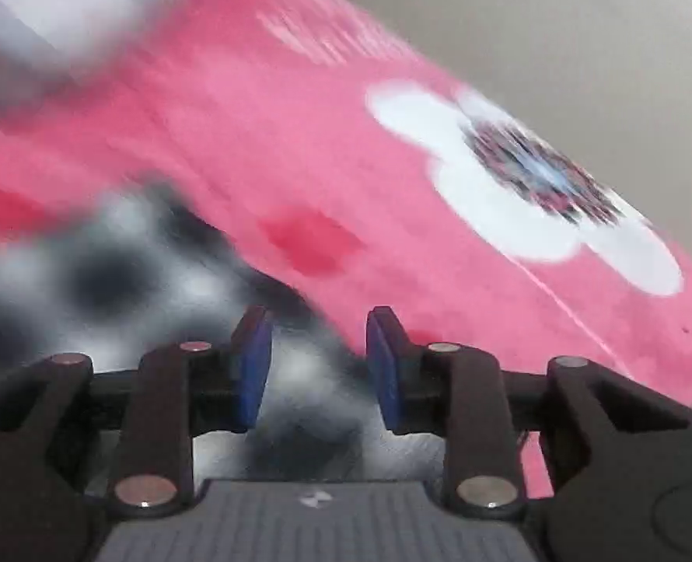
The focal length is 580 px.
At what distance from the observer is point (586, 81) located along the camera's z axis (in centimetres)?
109.8

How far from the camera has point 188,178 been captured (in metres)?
0.30

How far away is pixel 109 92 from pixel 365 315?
21.5cm

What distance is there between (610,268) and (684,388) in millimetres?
97

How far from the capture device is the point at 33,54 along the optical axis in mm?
267

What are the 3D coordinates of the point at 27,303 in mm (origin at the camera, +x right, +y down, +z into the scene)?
(-130, 13, 214)

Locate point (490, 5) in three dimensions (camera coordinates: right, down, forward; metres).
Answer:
(0.359, -0.655, 1.259)

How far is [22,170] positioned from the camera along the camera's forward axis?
0.880ft

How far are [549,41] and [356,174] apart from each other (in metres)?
1.02

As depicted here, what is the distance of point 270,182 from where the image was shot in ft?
1.05

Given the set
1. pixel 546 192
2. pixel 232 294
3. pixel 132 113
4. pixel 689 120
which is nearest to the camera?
pixel 232 294

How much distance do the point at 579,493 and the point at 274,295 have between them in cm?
20.9

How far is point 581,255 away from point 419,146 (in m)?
0.14

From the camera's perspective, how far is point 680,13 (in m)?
0.87

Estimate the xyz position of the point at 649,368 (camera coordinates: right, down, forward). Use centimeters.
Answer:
(16.9, 5.4, 29.1)

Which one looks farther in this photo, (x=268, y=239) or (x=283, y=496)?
(x=268, y=239)

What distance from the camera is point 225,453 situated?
20.0 centimetres

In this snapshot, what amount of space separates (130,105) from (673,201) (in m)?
1.03

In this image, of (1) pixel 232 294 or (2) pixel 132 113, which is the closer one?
(1) pixel 232 294

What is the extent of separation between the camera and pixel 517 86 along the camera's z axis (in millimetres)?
1255

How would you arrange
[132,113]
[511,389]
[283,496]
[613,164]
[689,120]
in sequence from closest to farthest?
[283,496]
[511,389]
[132,113]
[689,120]
[613,164]

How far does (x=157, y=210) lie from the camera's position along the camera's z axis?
276 millimetres

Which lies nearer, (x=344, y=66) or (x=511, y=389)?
(x=511, y=389)
